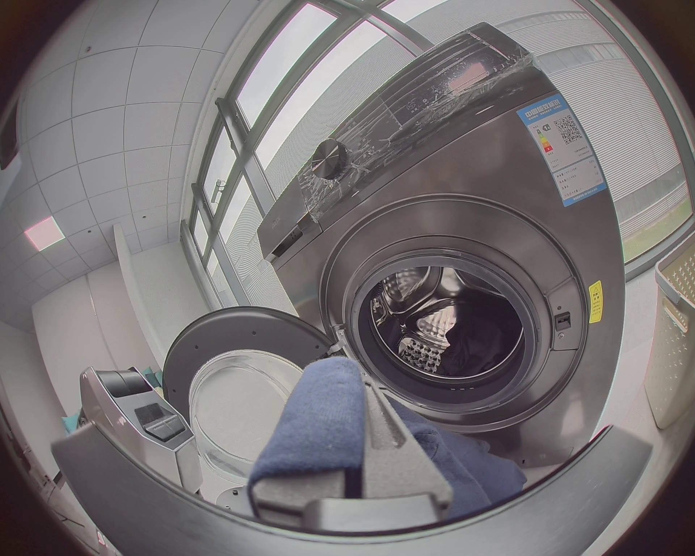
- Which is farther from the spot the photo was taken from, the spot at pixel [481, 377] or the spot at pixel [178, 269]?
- The spot at pixel [178, 269] is the farther one.
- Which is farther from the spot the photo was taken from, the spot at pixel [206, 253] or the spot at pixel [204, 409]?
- The spot at pixel [206, 253] is the farther one.
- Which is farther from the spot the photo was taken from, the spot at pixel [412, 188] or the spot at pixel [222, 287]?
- The spot at pixel [222, 287] is the farther one.
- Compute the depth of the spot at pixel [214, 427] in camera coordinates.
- I'd estimate 11.0 inches.
